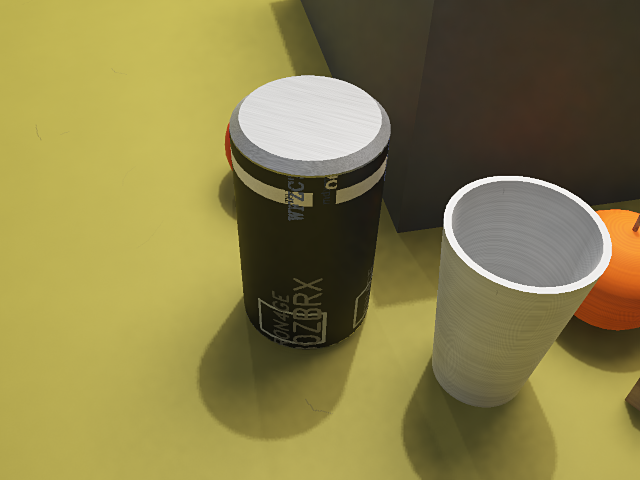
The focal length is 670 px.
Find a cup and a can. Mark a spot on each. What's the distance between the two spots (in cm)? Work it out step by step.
Cup: pixel (498, 312), depth ~ 25.6 cm
Can: pixel (308, 206), depth ~ 26.2 cm
Offset across the image ~ 8.4 cm
Depth offset = 26.2 - 25.6 = 0.6 cm
Total distance = sqrt(offset across the image**2 + depth offset**2) = sqrt(8.4**2 + 0.6**2) = 8.4 cm
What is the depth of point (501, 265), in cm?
31.4
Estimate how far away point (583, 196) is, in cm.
41.0
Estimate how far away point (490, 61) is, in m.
0.322
